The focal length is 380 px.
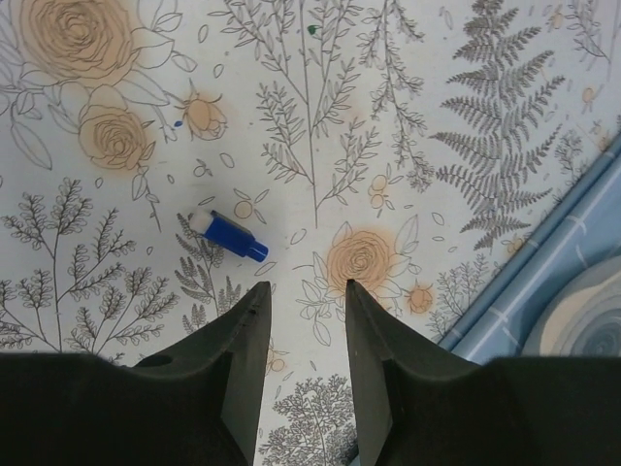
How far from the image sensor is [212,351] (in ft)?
0.257

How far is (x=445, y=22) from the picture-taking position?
19.7 cm

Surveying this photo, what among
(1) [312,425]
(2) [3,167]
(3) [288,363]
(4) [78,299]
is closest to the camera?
(2) [3,167]

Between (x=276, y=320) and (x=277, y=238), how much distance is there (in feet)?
0.162

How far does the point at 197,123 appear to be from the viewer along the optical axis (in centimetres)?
17.1

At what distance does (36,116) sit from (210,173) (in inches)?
2.79

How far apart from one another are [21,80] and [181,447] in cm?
15.7

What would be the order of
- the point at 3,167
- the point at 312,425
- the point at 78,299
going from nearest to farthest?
1. the point at 3,167
2. the point at 78,299
3. the point at 312,425

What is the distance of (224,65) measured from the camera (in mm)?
168

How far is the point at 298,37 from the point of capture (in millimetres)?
175

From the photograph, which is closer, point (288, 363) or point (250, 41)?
point (250, 41)

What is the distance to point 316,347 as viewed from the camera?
0.232 meters

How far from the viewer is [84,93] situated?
0.153 meters

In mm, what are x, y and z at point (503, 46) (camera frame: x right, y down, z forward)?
(109, -108, 213)

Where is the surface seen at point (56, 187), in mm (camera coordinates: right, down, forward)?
(-108, -21, 160)

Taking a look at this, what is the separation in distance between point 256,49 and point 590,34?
0.210m

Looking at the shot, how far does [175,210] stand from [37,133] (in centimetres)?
6.1

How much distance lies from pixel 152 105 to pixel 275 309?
120 mm

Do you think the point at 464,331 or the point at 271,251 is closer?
the point at 271,251

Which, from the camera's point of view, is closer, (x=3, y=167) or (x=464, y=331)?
(x=3, y=167)

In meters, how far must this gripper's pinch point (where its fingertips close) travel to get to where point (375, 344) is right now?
0.067

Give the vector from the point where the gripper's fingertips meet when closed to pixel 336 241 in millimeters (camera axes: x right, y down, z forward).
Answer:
(16, -17, 65)

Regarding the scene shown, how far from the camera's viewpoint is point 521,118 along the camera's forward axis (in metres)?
0.233

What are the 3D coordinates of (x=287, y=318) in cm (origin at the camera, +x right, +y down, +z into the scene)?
(-1.3, 4.7, 21.9)

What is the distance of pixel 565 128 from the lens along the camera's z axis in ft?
0.815

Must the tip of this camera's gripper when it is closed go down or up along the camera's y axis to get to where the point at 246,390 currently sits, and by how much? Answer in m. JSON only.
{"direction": "down", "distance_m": 0.019}

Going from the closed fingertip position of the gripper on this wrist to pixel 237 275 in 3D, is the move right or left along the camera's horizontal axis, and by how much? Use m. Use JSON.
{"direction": "left", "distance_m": 0.037}
